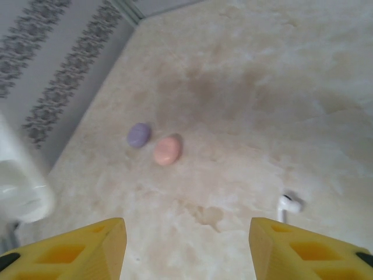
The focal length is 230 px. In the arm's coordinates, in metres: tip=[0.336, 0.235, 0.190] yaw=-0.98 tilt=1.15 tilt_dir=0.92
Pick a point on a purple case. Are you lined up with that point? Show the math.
Purple case: at (138, 135)
Spot straight below the gripper: (296, 265)
Gap right in the image ≈ -0.212 m
Gap up in the image ≈ 0.226 m
Image right, in the arm's axes = (cos(yaw), sin(yaw)) = (cos(-0.98), sin(-0.98)) = (0.557, -0.830)
Image up, in the arm's axes = (-sin(yaw), cos(yaw)) = (0.830, 0.557)
Move = gap right × image right + gap up × image up = -0.212 × (0.557, -0.830) + 0.226 × (0.830, 0.557) = (0.069, 0.302) m
New position = tip + move = (0.336, 0.235) + (0.069, 0.302) = (0.405, 0.537) m
Distance to move = √(0.069² + 0.302²) = 0.310 m
Lined up (within 0.02 m)? 0.310 ≥ 0.02, so no
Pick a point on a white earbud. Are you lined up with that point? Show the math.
White earbud: at (287, 205)
Spot straight below the gripper: (296, 265)
Gap right in the image ≈ 0.008 m (as if seen from straight overhead; perspective puts the point's pixel left of the landing spot)
Gap up in the image ≈ 0.053 m
Image right, in the arm's axes = (cos(yaw), sin(yaw)) = (cos(-0.98), sin(-0.98)) = (0.557, -0.830)
Image up, in the arm's axes = (-sin(yaw), cos(yaw)) = (0.830, 0.557)
Move = gap right × image right + gap up × image up = 0.008 × (0.557, -0.830) + 0.053 × (0.830, 0.557) = (0.048, 0.023) m
New position = tip + move = (0.336, 0.235) + (0.048, 0.023) = (0.384, 0.258) m
Distance to move = √(0.048² + 0.023²) = 0.053 m
Lined up (within 0.02 m)? 0.053 ≥ 0.02, so no
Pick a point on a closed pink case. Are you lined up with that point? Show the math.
Closed pink case: at (167, 150)
Spot straight below the gripper: (296, 265)
Gap right in the image ≈ -0.144 m
Gap up in the image ≈ 0.168 m
Image right, in the arm's axes = (cos(yaw), sin(yaw)) = (cos(-0.98), sin(-0.98)) = (0.557, -0.830)
Image up, in the arm's axes = (-sin(yaw), cos(yaw)) = (0.830, 0.557)
Move = gap right × image right + gap up × image up = -0.144 × (0.557, -0.830) + 0.168 × (0.830, 0.557) = (0.059, 0.213) m
New position = tip + move = (0.336, 0.235) + (0.059, 0.213) = (0.395, 0.448) m
Distance to move = √(0.059² + 0.213²) = 0.221 m
Lined up (within 0.02 m)? 0.221 ≥ 0.02, so no
